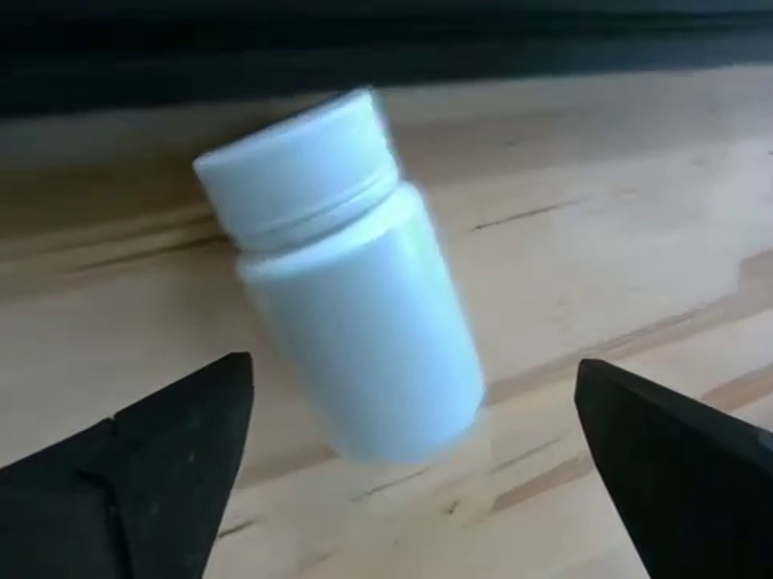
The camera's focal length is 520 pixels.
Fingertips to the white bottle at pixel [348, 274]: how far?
1.2 inches.
